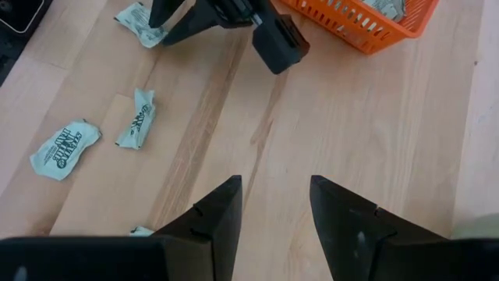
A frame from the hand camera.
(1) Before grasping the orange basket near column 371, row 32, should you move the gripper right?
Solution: Yep.
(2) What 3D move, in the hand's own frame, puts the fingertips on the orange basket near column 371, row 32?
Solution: 9.4 cm right / 6.9 cm up / 14.3 cm forward.
